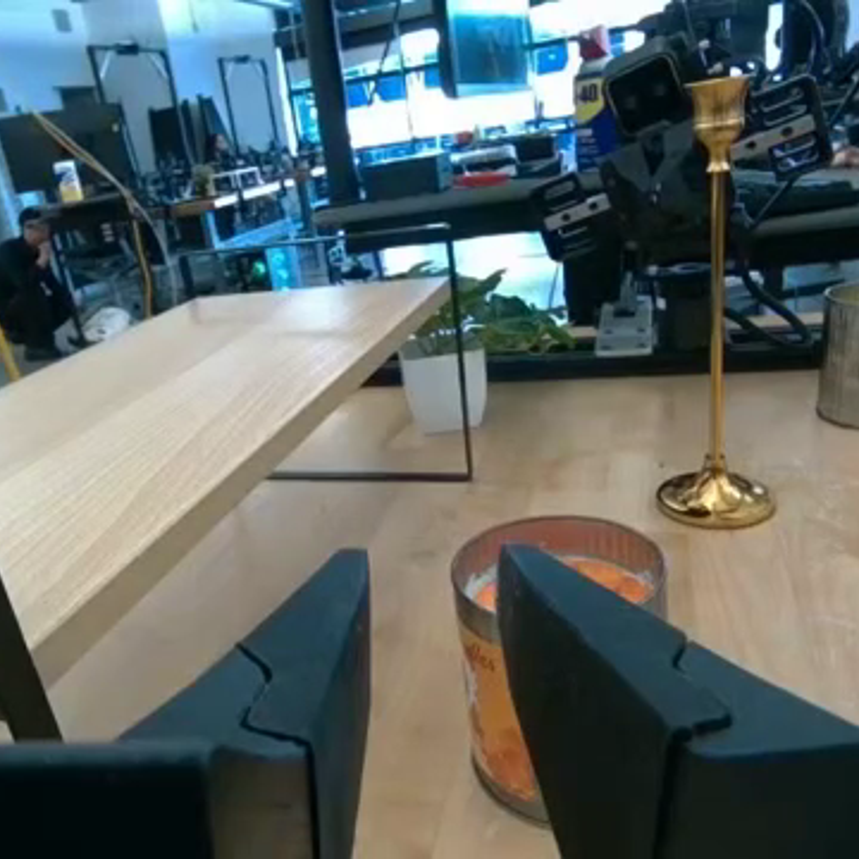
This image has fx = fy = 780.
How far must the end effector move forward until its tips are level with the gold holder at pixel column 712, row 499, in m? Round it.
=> 0.32 m
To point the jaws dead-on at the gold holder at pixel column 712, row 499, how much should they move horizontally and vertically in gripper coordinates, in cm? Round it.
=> 20 cm to the right, 13 cm down
